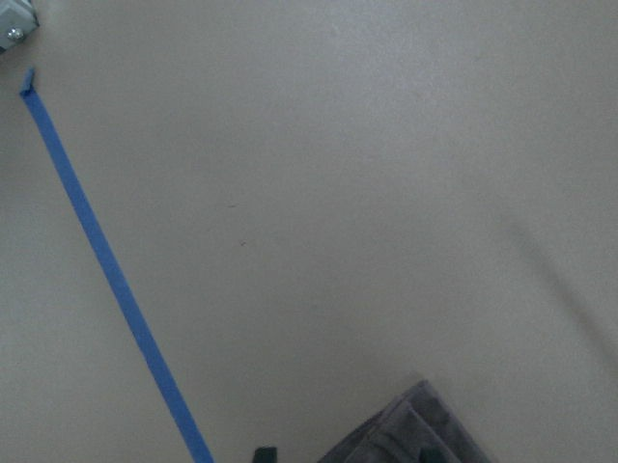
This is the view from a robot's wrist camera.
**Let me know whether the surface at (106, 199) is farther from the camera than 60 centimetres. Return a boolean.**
False

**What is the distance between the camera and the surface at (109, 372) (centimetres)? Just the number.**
24.8

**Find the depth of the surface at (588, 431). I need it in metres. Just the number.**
0.194

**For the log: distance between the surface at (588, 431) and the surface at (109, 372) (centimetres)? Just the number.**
24.0

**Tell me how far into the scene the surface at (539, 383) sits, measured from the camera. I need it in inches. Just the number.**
7.9

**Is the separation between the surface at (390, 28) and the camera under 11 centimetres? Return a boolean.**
False

